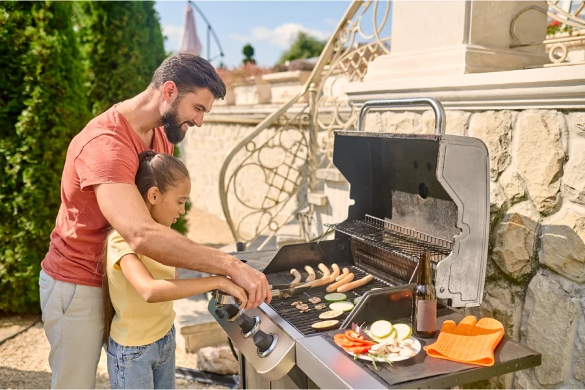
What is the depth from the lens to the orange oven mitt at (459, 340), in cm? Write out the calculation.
Edge pixels: (423, 347), (494, 359)
Real size across the line of sight ≈ 26.3 cm
Apparent size = √((494 - 423)² + (359 - 347)²) = 72 px
Focal length ≈ 480 px
Depth = focal length × real size / apparent size = 480 × 26.3 / 72 = 175.3 cm
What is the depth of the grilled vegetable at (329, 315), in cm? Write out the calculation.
Edge pixels: (318, 316), (343, 312)
Real size across the line of sight ≈ 10.8 cm
Apparent size = √((343 - 318)² + (316 - 312)²) = 25 px
Depth = focal length × real size / apparent size = 480 × 10.8 / 25 = 207.4 cm
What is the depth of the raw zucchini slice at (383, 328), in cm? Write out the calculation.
Edge pixels: (369, 329), (393, 329)
Real size across the line of sight ≈ 9.0 cm
Apparent size = 393 - 369 = 24 px
Depth = focal length × real size / apparent size = 480 × 9.0 / 24 = 180.0 cm
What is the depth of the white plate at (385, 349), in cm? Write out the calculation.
Edge pixels: (349, 354), (419, 342)
Real size across the line of sight ≈ 24.8 cm
Apparent size = √((419 - 349)² + (354 - 342)²) = 71 px
Depth = focal length × real size / apparent size = 480 × 24.8 / 71 = 167.7 cm
